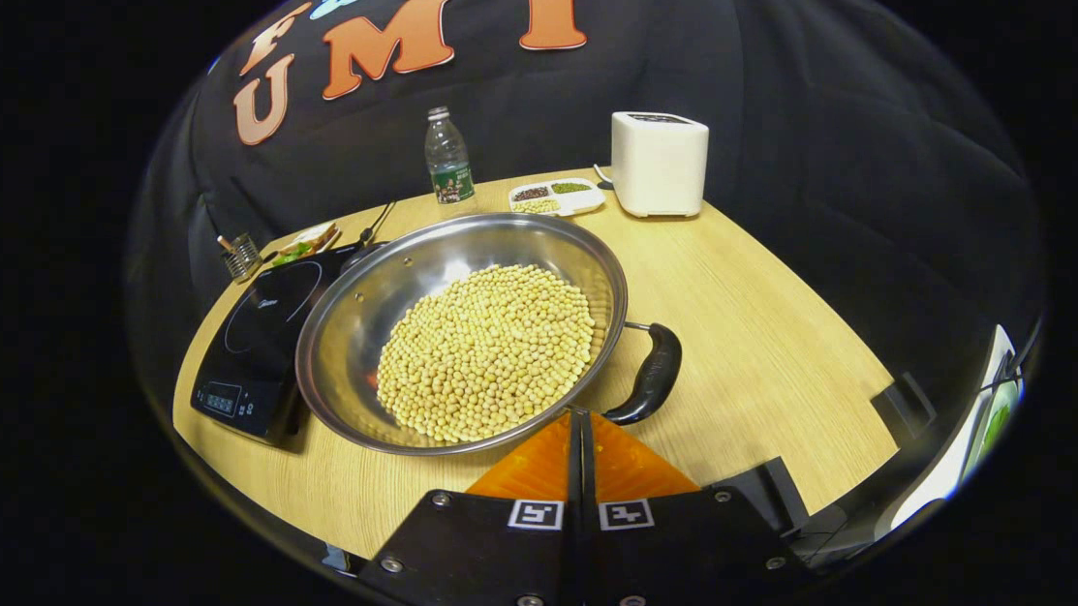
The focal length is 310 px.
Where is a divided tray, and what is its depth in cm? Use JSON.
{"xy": [555, 195], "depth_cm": 51.7}
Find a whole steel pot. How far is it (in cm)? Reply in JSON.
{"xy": [421, 307], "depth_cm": 29.3}
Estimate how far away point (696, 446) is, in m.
0.173
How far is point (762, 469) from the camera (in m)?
0.139
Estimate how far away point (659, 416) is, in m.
0.198
